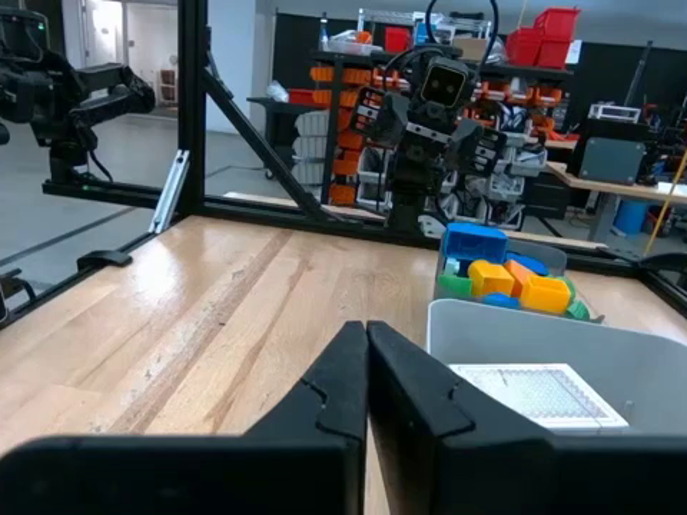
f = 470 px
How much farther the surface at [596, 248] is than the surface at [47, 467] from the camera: 777 millimeters.
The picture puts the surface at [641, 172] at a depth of 2283 millimeters.
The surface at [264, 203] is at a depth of 838 millimeters.
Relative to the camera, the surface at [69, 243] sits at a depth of 2586 millimeters.
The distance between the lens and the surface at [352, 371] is 77 millimeters.
